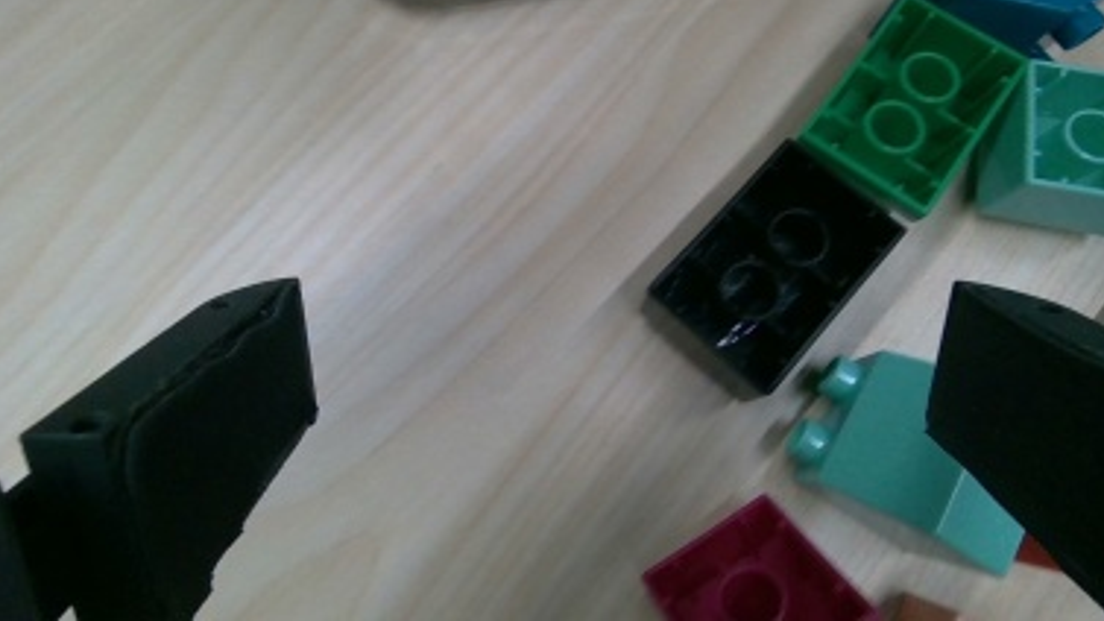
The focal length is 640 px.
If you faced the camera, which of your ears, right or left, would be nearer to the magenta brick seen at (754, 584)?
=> Left
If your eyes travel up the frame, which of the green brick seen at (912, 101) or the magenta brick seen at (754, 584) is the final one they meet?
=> The green brick
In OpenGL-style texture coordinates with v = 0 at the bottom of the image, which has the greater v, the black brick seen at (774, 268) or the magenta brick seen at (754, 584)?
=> The black brick
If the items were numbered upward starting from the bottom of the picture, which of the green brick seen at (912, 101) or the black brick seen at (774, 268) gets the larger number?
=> The green brick
